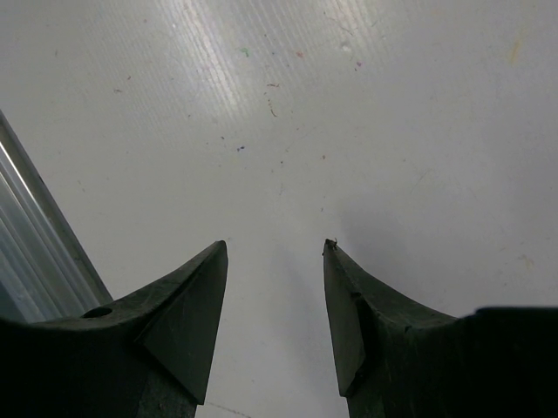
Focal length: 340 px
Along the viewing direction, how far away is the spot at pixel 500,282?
That's 0.251 m.
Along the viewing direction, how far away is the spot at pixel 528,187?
That's 0.231 m.
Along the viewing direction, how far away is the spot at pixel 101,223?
That's 0.302 m.
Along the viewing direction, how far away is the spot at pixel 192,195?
That's 0.279 m.
